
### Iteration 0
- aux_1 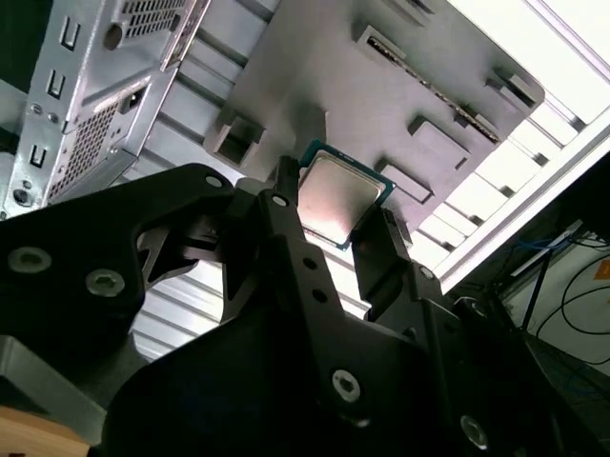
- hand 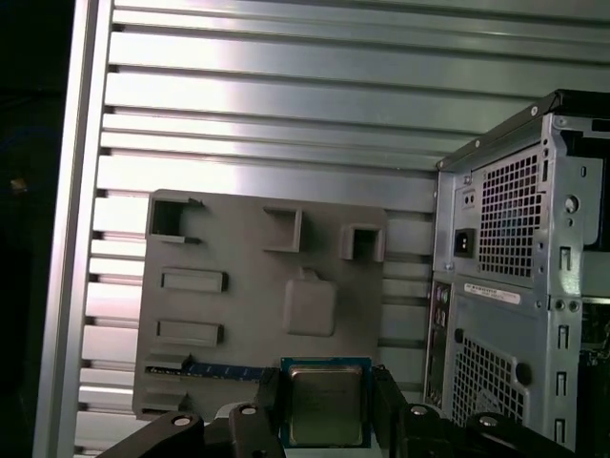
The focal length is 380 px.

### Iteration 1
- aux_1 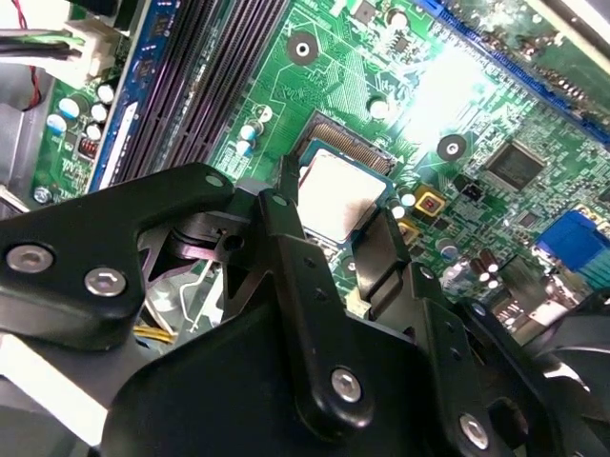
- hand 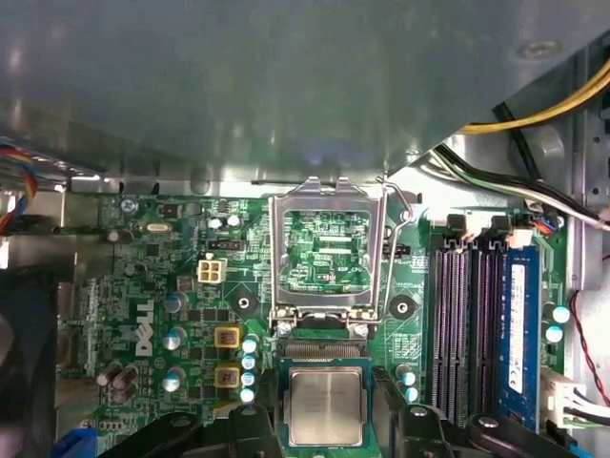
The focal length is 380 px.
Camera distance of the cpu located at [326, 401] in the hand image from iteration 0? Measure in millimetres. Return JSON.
{"value_mm": 147}
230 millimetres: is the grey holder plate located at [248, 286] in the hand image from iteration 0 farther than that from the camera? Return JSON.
{"value": true}
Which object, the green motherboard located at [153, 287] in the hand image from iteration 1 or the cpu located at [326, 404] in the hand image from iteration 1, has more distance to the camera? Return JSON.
{"value": "green motherboard"}
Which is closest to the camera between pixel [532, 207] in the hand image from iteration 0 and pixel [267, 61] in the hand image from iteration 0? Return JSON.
{"value": "pixel [532, 207] in the hand image from iteration 0"}
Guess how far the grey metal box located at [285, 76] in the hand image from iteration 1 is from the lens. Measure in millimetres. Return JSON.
{"value_mm": 65}
